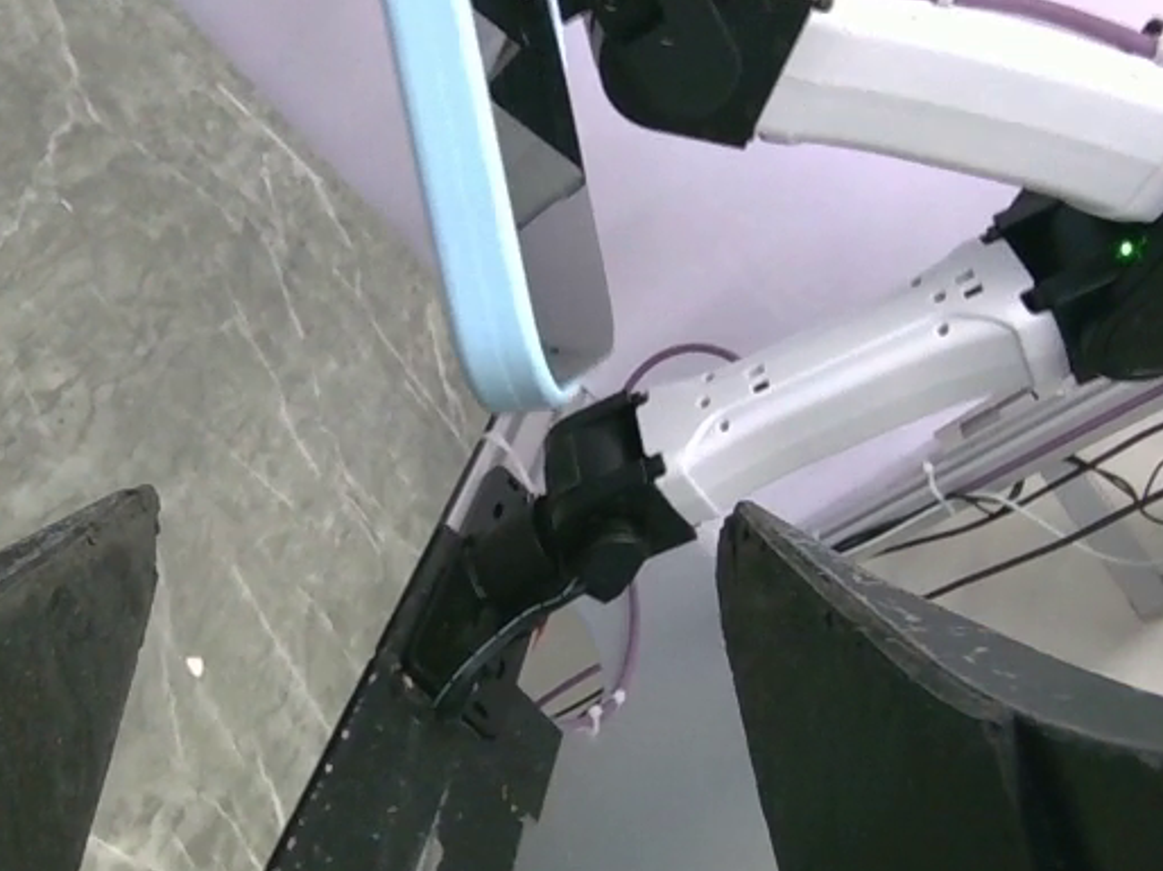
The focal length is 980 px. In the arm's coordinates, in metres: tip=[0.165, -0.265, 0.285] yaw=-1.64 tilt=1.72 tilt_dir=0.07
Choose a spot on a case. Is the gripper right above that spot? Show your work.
Case: pixel (458, 145)
Where the gripper would land: left of the picture
Gap right in the picture ≈ -0.032 m, after correcting for the viewing angle (in raw pixels, the point is right of the landing spot)
Gap up in the picture ≈ 0.016 m
Picture right, in the arm's axes = (cos(yaw), sin(yaw)) = (cos(-1.64), sin(-1.64)) = (-0.069, -0.998)
Picture up, in the arm's axes = (-sin(yaw), cos(yaw)) = (0.998, -0.069)
Move = gap right · picture right + gap up · picture up = -0.032 · (-0.069, -0.998) + 0.016 · (0.998, -0.069) = (0.018, 0.031) m
New position = tip + move = (0.165, -0.265) + (0.018, 0.031) = (0.183, -0.234) m
Length of the move = √(0.018² + 0.031²) = 0.036 m
Lined up (within 0.02 m)? 0.036 ≥ 0.02, so no
